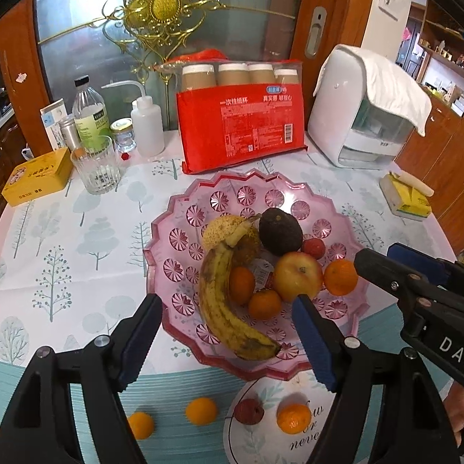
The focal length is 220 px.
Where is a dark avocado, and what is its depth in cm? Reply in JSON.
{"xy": [280, 231], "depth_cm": 25.7}
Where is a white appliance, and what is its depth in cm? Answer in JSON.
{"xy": [356, 134], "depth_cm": 36.0}
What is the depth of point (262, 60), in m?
0.415
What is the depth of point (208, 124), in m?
0.330
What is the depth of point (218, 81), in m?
0.308
